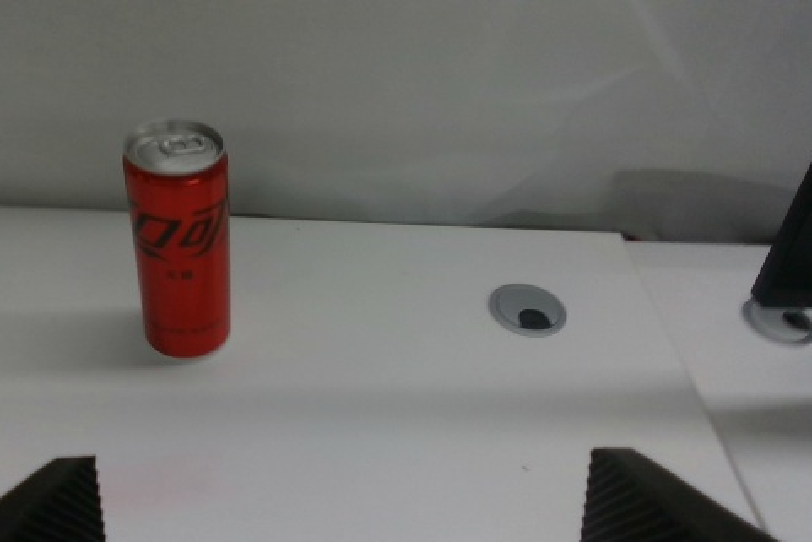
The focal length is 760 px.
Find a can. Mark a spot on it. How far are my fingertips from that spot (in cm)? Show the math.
Where the fingertips would meet: at (353, 514), depth ≈ 11.9 cm
Can: at (179, 240), depth ≈ 42.7 cm
Ahead = object depth − fingertip depth = 42.7 − 11.9 = 30.8 cm
Right of the fingertips ≈ -7.8 cm
Down from the fingertips ≈ -7.0 cm
Total distance = √(ahead² + right² + down²) = √(30.8² + (-7.8)² + (-7.0)²) = 32.5 cm
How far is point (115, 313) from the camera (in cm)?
53.2
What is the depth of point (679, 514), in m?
0.09
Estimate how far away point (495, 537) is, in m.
0.42
